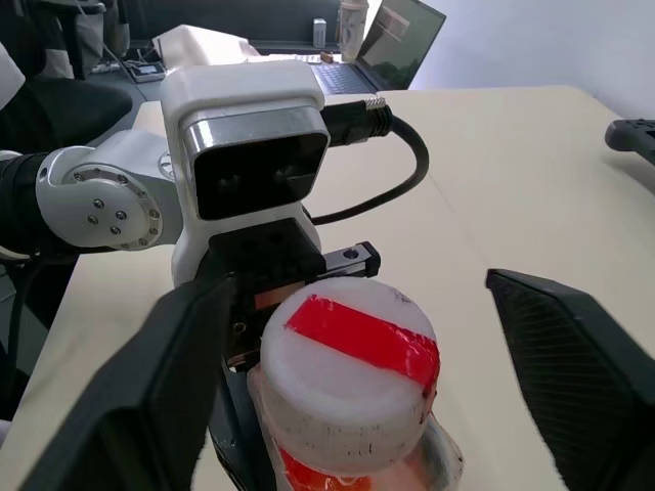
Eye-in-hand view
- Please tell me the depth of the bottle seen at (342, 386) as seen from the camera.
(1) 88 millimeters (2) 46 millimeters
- (1)
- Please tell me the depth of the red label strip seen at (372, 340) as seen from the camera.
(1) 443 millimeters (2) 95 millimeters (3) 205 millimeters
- (2)
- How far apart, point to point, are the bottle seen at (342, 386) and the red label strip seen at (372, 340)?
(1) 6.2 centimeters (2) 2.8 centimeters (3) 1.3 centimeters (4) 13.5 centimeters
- (3)
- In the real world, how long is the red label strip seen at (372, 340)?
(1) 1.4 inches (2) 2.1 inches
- (1)
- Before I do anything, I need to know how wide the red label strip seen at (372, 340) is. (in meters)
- 0.011 meters
